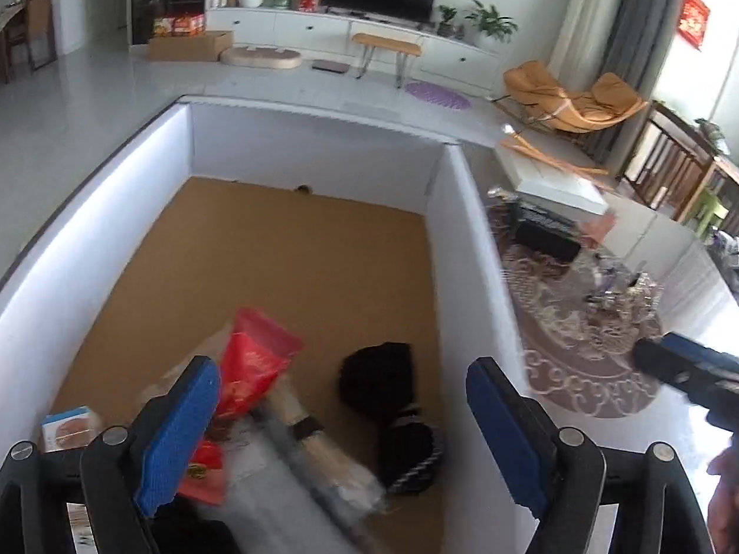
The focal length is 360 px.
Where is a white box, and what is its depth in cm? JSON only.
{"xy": [458, 233], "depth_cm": 31.3}
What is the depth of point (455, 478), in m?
0.208
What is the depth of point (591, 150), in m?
2.186
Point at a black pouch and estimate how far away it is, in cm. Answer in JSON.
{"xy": [396, 416], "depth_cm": 24.3}
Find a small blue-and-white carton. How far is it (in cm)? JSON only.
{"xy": [69, 428], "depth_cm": 17.5}
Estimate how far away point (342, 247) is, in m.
0.372
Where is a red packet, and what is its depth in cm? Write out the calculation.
Location: (255, 375)
Edge pixels: (221, 354), (272, 386)
Apparent span = sqrt((272 - 221)**2 + (386 - 354)**2) = 60 px
Real span ~ 3.8 cm
Distance = focal length * real span / apparent span = 360 * 3.8 / 60 = 22.8 cm
